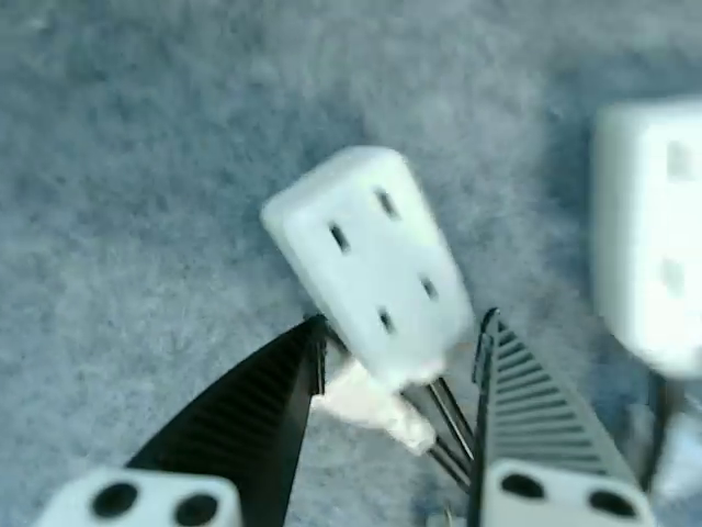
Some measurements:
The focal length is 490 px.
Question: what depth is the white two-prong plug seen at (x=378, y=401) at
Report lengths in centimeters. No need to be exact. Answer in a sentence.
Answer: The camera is separated from the white two-prong plug seen at (x=378, y=401) by 14 centimetres.

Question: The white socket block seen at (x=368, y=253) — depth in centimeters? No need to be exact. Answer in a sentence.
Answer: From the lens, the white socket block seen at (x=368, y=253) is about 12 centimetres away.

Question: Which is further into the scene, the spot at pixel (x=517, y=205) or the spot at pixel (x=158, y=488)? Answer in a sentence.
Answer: From the camera's viewpoint, the farther of the spot at pixel (x=517, y=205) and the spot at pixel (x=158, y=488) is the spot at pixel (x=517, y=205).

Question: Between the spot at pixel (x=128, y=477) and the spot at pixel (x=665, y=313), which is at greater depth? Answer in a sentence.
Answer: Out of the spot at pixel (x=128, y=477) and the spot at pixel (x=665, y=313), the one further from the camera is the spot at pixel (x=665, y=313).

